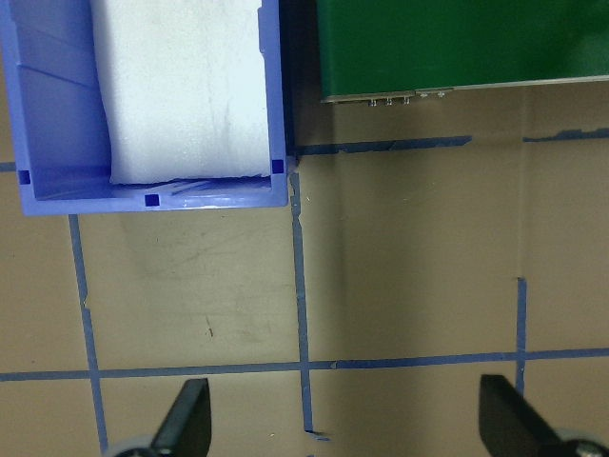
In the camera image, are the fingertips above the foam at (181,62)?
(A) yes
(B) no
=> B
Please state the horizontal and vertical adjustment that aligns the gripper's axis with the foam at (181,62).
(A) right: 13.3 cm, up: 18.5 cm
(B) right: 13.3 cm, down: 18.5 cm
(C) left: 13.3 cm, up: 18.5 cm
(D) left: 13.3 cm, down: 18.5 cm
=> C
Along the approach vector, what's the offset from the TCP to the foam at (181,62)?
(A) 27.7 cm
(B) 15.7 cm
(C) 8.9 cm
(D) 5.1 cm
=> A
